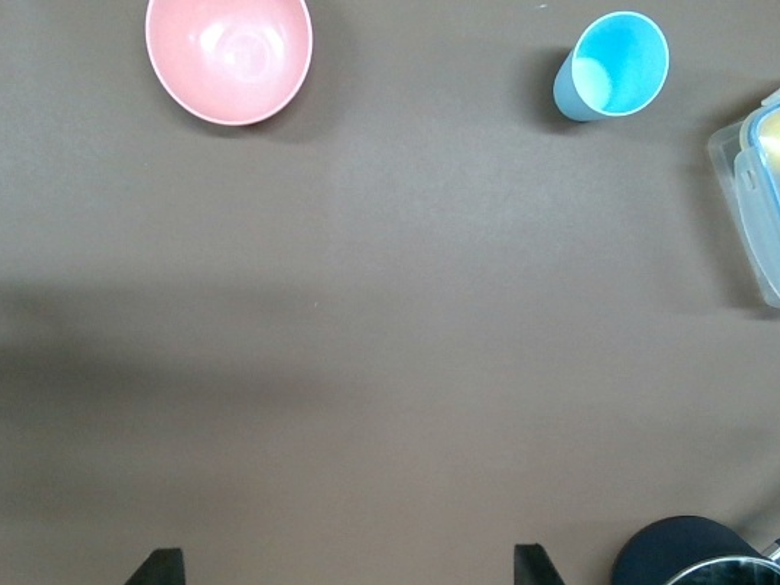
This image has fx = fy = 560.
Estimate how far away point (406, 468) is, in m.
0.589
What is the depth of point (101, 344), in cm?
55.2
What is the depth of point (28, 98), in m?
0.500
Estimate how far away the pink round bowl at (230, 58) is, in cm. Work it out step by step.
Physical size ≈ 13.0 cm
Edges: (152, 62), (309, 62)
Apparent size = 309 - 152 = 157 px
Distance from the camera = focal length × physical size / apparent size = 560 × 13.0 / 157 = 46.4 cm
